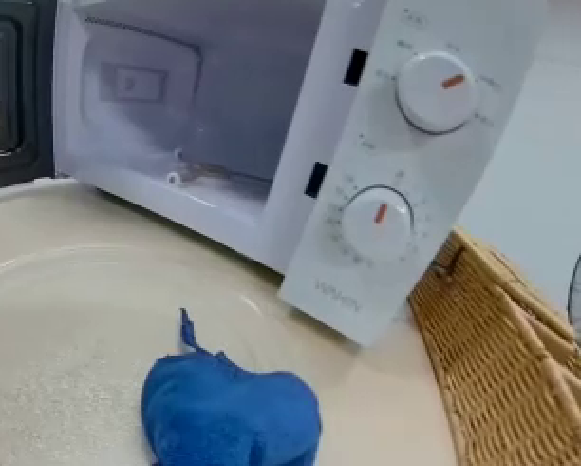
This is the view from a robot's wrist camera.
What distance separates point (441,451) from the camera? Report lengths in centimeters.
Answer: Approx. 16.1 centimeters.
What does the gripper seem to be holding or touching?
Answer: A blue cloth
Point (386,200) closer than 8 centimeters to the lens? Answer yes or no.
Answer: No.
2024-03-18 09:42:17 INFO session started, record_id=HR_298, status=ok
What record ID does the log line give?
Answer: The record ID in the log line is HR_298.
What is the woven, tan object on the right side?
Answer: A wicker basket
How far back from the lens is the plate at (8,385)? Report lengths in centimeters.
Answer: Approx. 8.6 centimeters.
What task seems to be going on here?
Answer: Someone or something seems to be cleaning a microwave and its glass turntable plate.
